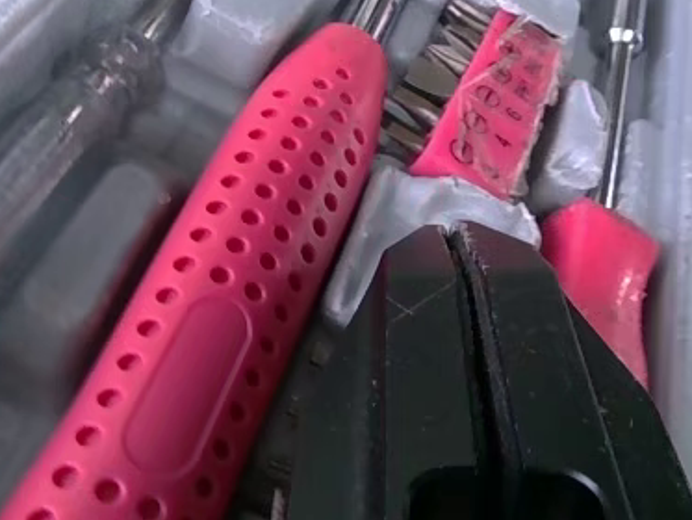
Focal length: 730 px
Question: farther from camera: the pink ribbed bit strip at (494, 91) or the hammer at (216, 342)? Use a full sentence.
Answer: For the pink ribbed bit strip at (494, 91) versus the hammer at (216, 342), the deeper object is the pink ribbed bit strip.

